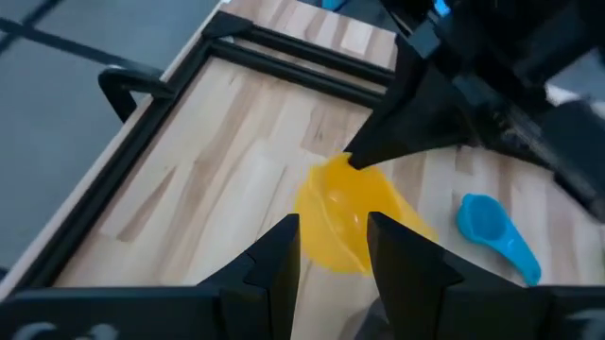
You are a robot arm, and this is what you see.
Lining my fingers up with the black frame rails @ (284, 42) takes a sideways move of 0.05 meters left.
To aim directly at the black frame rails @ (284, 42), the end effector must shift, in its own camera frame, up.
The gap between the jaw tips and the cup @ (350, 219) is about 0.10 meters.
